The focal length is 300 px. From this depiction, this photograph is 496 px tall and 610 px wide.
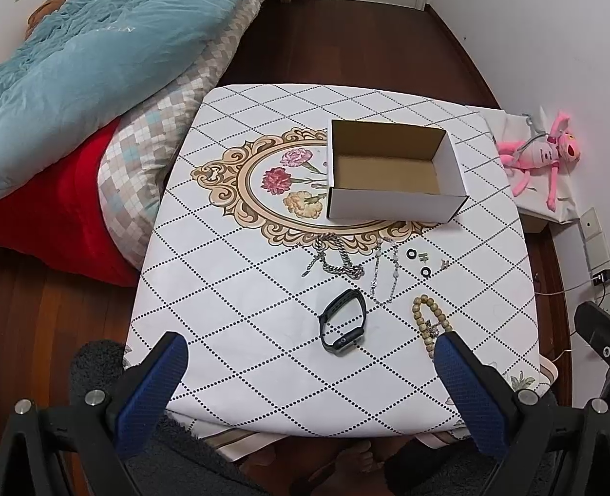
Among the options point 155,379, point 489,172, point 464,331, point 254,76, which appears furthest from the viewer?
point 254,76

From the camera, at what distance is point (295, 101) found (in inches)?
19.46

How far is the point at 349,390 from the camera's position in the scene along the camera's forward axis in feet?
1.009

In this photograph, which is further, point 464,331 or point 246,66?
point 246,66

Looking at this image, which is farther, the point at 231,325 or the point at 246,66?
the point at 246,66

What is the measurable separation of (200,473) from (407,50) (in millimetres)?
1852

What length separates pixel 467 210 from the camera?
40.1cm

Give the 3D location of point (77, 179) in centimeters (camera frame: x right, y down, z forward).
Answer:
(-37.7, -11.2, 37.9)

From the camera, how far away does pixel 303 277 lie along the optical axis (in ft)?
1.189

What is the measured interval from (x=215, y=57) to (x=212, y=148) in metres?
0.330

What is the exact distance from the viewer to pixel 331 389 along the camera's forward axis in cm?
30.8

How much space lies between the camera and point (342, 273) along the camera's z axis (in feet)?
1.192

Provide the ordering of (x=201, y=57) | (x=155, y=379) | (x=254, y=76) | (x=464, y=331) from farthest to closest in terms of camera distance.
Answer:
(x=254, y=76)
(x=201, y=57)
(x=464, y=331)
(x=155, y=379)

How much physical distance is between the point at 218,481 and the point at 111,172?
1.504 feet

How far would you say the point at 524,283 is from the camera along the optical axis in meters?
0.351

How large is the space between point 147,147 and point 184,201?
0.146m

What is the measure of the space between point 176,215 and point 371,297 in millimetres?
288

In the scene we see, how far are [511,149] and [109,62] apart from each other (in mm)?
1071

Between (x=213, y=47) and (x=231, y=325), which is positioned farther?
(x=213, y=47)

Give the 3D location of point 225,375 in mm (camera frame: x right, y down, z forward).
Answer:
(-91, 146, 314)

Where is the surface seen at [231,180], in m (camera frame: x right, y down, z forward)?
(-0.108, -0.099, 0.422)

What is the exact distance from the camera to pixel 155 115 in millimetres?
460

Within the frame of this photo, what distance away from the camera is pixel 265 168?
0.431 metres
